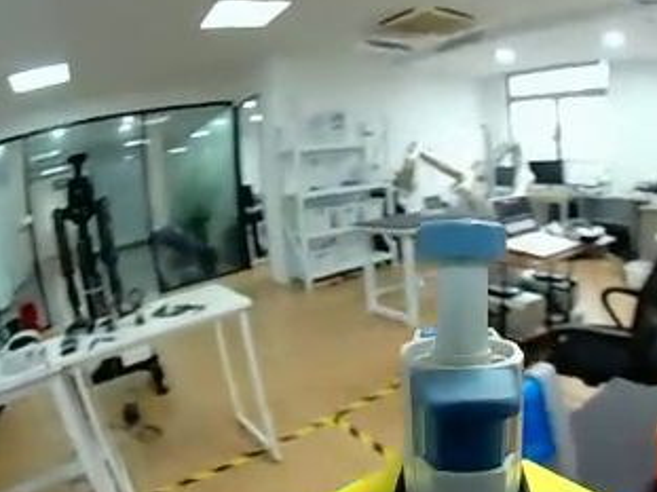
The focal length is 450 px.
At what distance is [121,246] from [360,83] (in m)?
3.453

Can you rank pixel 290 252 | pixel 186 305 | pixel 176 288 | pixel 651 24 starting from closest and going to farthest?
pixel 186 305
pixel 651 24
pixel 290 252
pixel 176 288

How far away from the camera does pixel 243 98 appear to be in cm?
566.1

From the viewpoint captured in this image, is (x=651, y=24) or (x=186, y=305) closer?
(x=186, y=305)

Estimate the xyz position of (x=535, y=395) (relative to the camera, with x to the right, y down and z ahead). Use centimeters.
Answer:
(15.2, 11.3, 29.6)

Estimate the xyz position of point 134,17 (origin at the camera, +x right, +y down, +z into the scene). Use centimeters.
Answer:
(-165.1, -177.4, 298.3)

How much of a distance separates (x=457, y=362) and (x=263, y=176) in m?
5.113

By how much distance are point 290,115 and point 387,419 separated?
3.538 metres

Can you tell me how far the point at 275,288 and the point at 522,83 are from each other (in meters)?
4.392

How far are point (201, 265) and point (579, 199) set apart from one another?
4.907 m

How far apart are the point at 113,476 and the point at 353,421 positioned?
1264 mm

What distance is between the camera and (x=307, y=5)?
335.9 cm

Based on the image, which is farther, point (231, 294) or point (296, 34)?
point (296, 34)

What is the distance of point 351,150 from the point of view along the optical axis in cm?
507.3

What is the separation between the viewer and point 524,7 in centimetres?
335.6

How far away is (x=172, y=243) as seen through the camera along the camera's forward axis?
5581 millimetres

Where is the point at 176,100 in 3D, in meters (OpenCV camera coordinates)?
(-2.052, -1.865, 5.383)

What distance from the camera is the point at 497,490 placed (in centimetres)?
7.5

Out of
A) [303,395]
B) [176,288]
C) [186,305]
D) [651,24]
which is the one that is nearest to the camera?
[186,305]

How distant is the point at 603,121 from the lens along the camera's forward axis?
4771 millimetres

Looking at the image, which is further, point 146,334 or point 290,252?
point 290,252

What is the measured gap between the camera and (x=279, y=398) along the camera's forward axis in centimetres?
246.4

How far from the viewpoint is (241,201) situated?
598.9 centimetres
